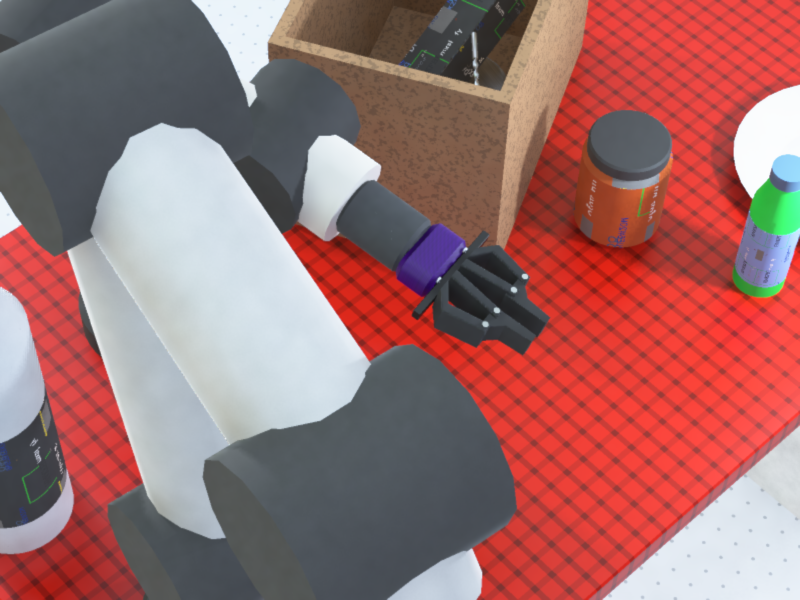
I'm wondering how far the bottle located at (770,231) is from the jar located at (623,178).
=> 13 cm
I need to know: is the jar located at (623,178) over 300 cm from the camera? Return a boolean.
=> false
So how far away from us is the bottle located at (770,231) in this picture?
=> 143 cm
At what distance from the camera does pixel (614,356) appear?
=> 147 cm
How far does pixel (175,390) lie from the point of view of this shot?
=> 102 cm
